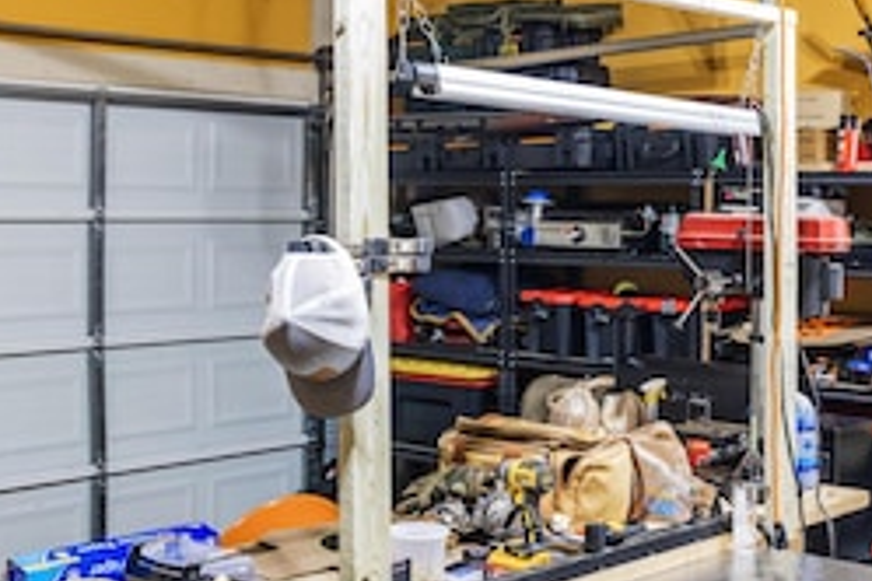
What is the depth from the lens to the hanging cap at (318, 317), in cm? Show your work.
Opposite edges: (308, 235), (326, 421)
Physical size parallel to the image plane ≈ 29.0 cm
Size in the image = √((326 - 308)² + (421 - 235)²) = 187 px
Focal length ≈ 1450 px
Distance = focal length · physical size / size in the image = 1450 · 29.0 / 187 = 224.9 cm
